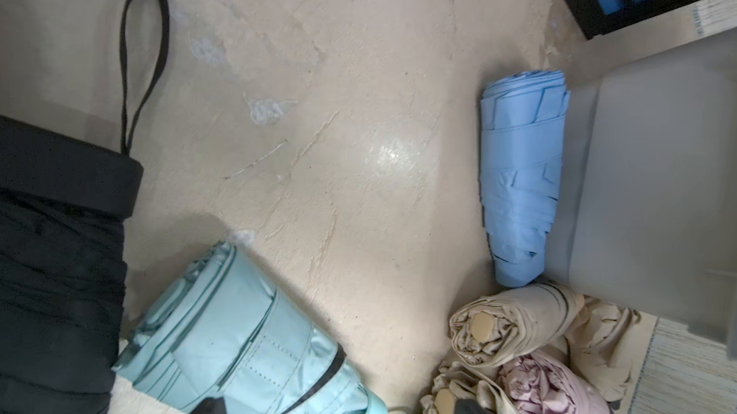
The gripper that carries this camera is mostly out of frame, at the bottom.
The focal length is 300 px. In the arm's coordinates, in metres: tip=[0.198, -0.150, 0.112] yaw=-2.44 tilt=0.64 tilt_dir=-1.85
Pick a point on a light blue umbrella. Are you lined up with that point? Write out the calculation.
Light blue umbrella: pixel (525, 102)
Spot straight below the gripper: (275, 337)
Offset right in the picture ≈ 0.190 m
Offset up in the picture ≈ 0.127 m
Picture right, in the arm's axes = (cos(yaw), sin(yaw)) = (cos(-2.44), sin(-2.44)) = (-0.764, -0.645)
Picture up, in the arm's axes = (-sin(yaw), cos(yaw)) = (0.645, -0.764)
Move = offset right · picture right + offset up · picture up = 0.190 · (-0.764, -0.645) + 0.127 · (0.645, -0.764) = (-0.063, -0.220) m
Target = tip + move = (0.198, -0.150) + (-0.063, -0.220) = (0.135, -0.370) m
Length of the move = √((-0.063)² + (-0.220)²) = 0.229 m
Lined up (within 0.02 m)? 0.229 ≥ 0.02, so no
